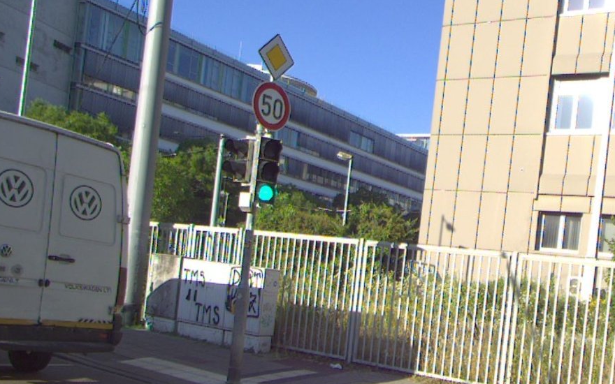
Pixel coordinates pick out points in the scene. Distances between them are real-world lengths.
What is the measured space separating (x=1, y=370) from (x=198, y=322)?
4245 mm

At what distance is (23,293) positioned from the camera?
6891mm

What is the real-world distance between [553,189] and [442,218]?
16.6 ft

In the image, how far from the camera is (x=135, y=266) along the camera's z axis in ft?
25.6

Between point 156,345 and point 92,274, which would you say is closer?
point 92,274

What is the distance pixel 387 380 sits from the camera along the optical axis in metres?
9.72

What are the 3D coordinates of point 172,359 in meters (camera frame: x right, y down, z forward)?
(-1.94, 2.35, 10.32)

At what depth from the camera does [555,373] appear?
29.1 ft

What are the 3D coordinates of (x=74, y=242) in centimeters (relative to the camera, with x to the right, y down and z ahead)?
(-225, 51, 731)

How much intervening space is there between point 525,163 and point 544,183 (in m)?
1.22

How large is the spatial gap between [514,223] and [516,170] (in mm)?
2090

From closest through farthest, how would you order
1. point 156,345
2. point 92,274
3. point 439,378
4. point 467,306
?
point 92,274
point 439,378
point 156,345
point 467,306

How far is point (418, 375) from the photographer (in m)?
9.97

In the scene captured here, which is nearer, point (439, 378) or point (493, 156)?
point (439, 378)

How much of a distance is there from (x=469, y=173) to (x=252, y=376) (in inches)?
828

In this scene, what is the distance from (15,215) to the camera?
6.92 m

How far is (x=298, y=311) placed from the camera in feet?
39.5

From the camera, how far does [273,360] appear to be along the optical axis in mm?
10734

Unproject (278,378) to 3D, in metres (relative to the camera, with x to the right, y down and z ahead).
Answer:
(-0.39, 2.44, 9.35)

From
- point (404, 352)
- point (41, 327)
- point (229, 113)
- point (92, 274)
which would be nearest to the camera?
point (41, 327)

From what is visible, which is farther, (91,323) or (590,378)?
(590,378)

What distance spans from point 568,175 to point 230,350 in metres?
18.8

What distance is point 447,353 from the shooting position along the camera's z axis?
10.2 m
